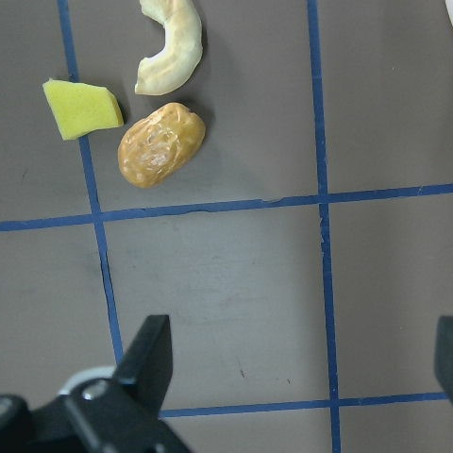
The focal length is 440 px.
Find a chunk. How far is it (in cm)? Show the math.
Location: (161, 143)
Opposite edges: (121, 173), (198, 115)
Size in the image = √((198 - 121)² + (173 - 115)²) = 96 px
Real size ≈ 9.2 cm
Distance = focal length · real size / size in the image = 440 · 9.2 / 96 = 42.2 cm
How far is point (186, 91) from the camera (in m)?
0.44
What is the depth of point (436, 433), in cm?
48.4
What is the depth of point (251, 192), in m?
0.45
